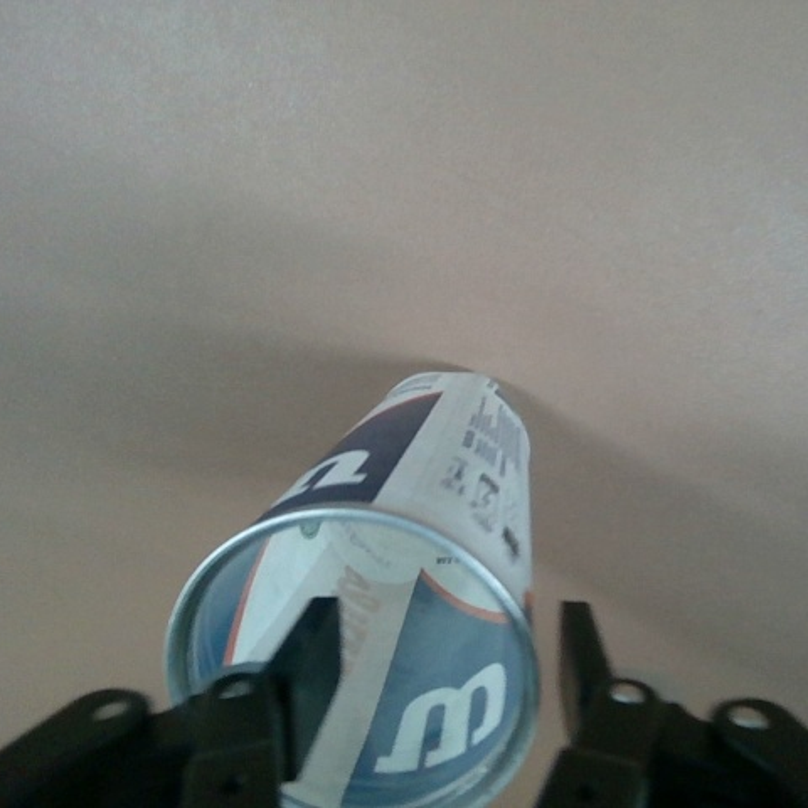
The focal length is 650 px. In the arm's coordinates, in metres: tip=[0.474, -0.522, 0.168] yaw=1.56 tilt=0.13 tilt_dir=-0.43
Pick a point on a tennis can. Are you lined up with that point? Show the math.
Tennis can: at (451, 472)
Spot straight below the gripper: (487, 464)
Gap right in the image ≈ 0.001 m
Gap up in the image ≈ 0.043 m
Image right, in the arm's axes = (cos(yaw), sin(yaw)) = (cos(1.56), sin(1.56)) = (0.011, 1.000)
Image up, in the arm's axes = (-sin(yaw), cos(yaw)) = (-1.000, 0.011)
Move = gap right * image right + gap up * image up = 0.001 * (0.011, 1.000) + 0.043 * (-1.000, 0.011) = (-0.043, 0.001) m
Goal = tip + move = (0.474, -0.522) + (-0.043, 0.001) = (0.431, -0.521) m
Length of the move = sqrt((-0.043)^2 + 0.001^2) = 0.043 m
Lined up (within 0.02 m)? 0.043 >= 0.02, so no
